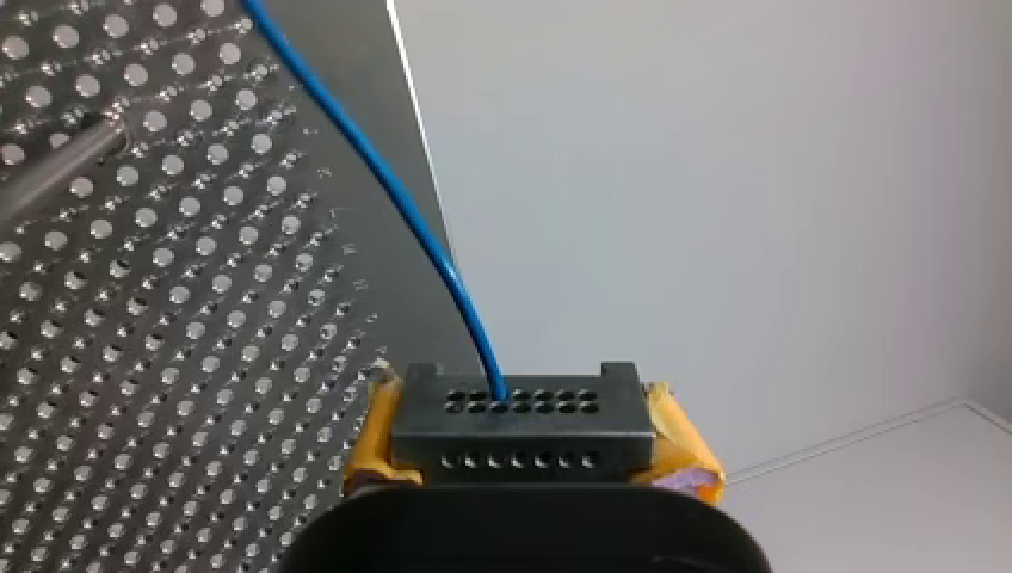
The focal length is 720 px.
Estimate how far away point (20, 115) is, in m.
0.30
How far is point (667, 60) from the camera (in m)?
1.02
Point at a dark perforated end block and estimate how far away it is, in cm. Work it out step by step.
Position in the image: (521, 419)
Opposite edges: (392, 423), (650, 423)
Size in the image = 650 - 392 = 258 px
Actual size ~ 4.0 cm
Distance from the camera = focal length * actual size / size in the image = 720 * 4.0 / 258 = 11.2 cm
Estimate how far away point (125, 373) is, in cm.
35.7
